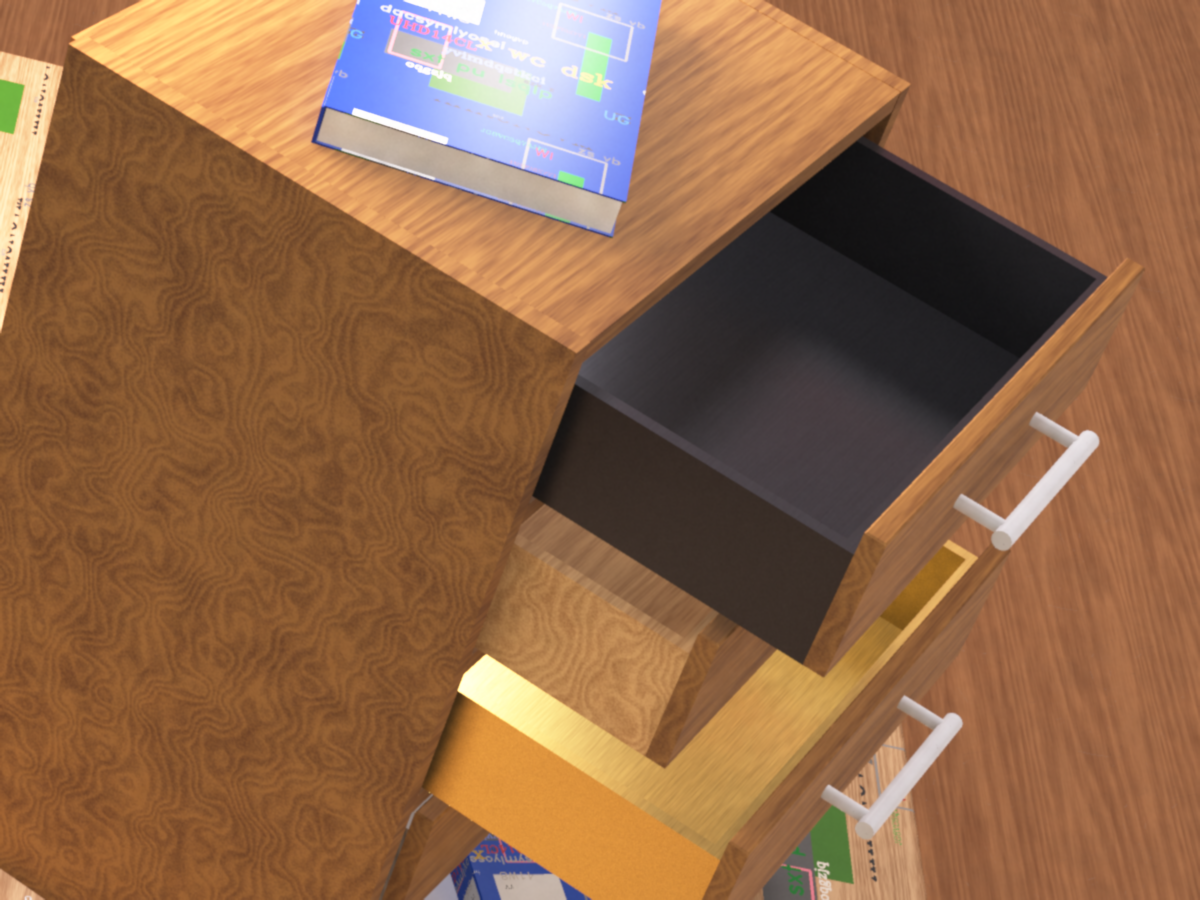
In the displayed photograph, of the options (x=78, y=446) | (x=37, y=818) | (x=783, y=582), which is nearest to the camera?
(x=783, y=582)

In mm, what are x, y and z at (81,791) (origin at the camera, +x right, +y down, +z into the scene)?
(-290, 191, 1759)

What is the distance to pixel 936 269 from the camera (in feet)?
5.794

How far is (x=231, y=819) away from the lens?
1.709 metres

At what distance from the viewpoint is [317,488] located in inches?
62.02

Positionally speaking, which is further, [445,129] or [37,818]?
[37,818]

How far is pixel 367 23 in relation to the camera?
158.8 centimetres

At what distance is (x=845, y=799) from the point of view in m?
1.679

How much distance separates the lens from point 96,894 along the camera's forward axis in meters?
1.790

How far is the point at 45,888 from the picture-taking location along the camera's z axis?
1.810 meters

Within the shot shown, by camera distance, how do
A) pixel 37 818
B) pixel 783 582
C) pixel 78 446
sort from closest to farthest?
pixel 783 582 → pixel 78 446 → pixel 37 818

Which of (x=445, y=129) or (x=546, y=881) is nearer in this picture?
(x=445, y=129)

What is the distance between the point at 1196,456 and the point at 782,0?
42.73 inches

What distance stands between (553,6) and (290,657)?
0.369 m

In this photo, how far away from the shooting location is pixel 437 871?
1.731m

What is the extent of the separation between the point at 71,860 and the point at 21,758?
6.7cm

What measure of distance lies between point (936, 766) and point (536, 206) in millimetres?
2114

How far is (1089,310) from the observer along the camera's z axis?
1.660 meters

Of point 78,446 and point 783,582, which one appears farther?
point 78,446

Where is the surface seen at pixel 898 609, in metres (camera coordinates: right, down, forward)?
(0.178, 0.095, 1.878)

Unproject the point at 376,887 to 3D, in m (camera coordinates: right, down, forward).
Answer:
(-0.119, 0.234, 1.680)

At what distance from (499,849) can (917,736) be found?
68.98 inches

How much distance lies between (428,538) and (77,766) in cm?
31.6
